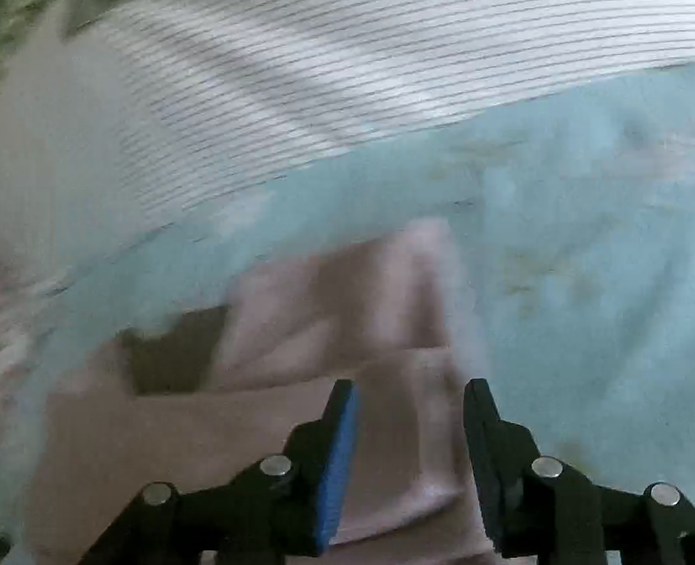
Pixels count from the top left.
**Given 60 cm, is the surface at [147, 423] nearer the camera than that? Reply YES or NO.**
YES

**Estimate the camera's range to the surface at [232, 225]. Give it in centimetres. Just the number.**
40.8

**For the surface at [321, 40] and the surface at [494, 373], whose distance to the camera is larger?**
surface at [321, 40]

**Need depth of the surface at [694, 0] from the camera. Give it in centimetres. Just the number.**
22.2

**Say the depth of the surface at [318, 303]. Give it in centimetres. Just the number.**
28.1

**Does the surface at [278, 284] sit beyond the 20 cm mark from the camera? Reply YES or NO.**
YES

